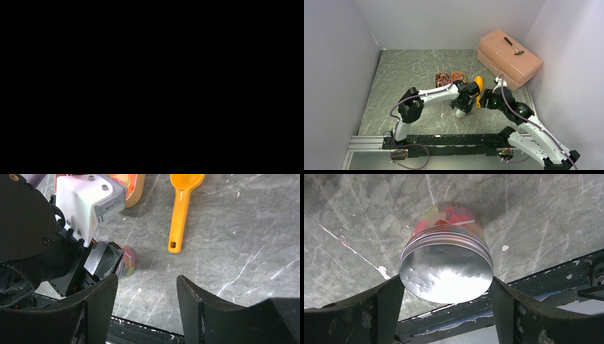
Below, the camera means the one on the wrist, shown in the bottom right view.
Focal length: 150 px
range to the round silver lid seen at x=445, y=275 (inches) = 5.0
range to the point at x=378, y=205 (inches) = 6.3
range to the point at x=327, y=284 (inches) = 9.5
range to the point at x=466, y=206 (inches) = 6.4
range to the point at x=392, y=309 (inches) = 4.6
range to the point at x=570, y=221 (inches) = 7.0
